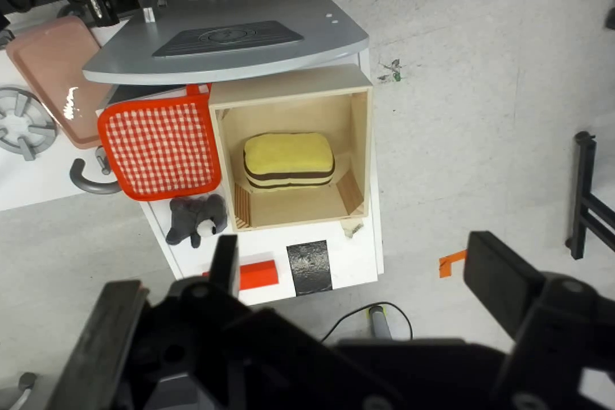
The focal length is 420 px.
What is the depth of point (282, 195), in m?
0.439
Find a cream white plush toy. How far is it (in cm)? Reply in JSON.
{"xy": [287, 155], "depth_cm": 38.2}
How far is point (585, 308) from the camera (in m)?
0.105
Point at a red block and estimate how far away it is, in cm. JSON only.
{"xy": [258, 274], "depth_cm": 50.8}
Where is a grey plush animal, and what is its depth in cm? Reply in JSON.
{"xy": [196, 217], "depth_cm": 43.5}
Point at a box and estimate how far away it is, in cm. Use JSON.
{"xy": [297, 209], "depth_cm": 41.9}
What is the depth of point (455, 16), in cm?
113.6
